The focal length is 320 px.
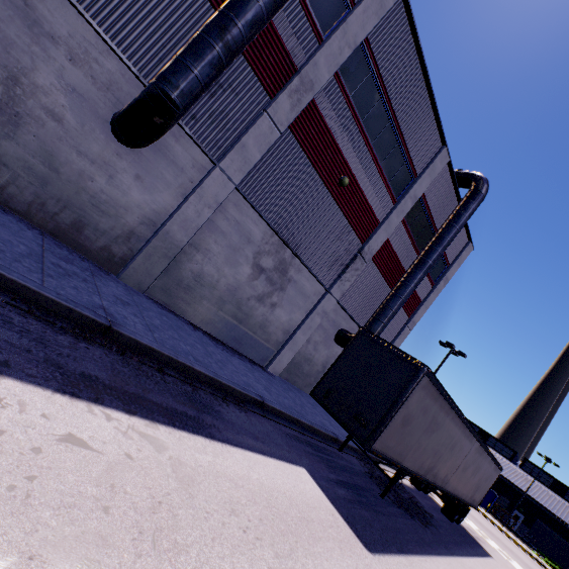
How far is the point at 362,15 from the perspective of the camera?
1202cm

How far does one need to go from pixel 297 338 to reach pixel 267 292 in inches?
127

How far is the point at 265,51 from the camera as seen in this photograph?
1083 cm

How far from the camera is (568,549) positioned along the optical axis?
42.0 meters

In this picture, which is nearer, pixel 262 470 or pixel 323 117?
pixel 262 470

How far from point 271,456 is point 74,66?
10567mm

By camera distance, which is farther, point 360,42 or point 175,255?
point 360,42

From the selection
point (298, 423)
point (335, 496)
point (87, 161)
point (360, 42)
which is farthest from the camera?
point (360, 42)

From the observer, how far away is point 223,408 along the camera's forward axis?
760 cm

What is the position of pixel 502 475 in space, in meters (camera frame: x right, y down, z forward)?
(32.36, 28.32, 45.48)

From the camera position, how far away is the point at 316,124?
502 inches

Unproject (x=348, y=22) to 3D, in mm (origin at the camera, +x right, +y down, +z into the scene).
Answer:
(2288, -9259, 11819)

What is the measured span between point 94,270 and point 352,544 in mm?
9240

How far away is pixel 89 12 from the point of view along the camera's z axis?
8.34 m

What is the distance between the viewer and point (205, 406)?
6.94m

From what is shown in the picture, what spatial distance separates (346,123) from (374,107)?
182cm

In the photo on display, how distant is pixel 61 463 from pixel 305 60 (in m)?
13.1

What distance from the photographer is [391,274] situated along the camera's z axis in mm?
18771

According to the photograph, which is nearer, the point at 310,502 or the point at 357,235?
the point at 310,502

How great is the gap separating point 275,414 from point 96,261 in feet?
24.0

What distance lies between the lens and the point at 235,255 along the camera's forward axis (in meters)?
12.8

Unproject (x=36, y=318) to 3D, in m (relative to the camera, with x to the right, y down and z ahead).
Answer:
(-3.97, 0.57, 5.34)

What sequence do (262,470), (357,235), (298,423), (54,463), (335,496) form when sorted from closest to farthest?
(54,463)
(262,470)
(335,496)
(298,423)
(357,235)
